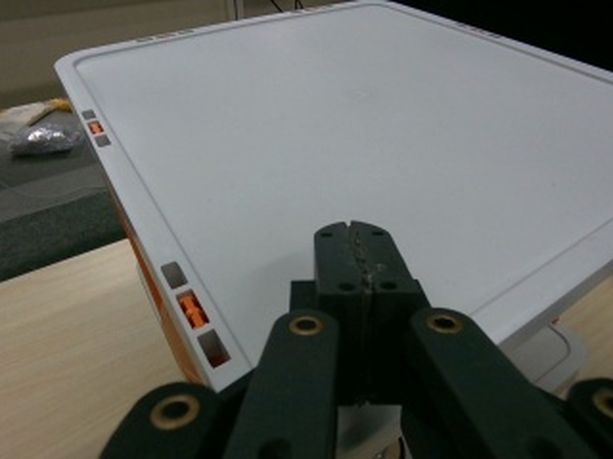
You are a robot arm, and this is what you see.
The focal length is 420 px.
Quick one: depth of the spot at (447, 98)? [centimetres] Number only. 19.6
How far off is the spot at (447, 98) from the spot at (472, 152)? [centimetres] Number only. 4.7
In terms of depth, which comes first from the camera: the spot at (382, 79) or the spot at (472, 152)? spot at (472, 152)
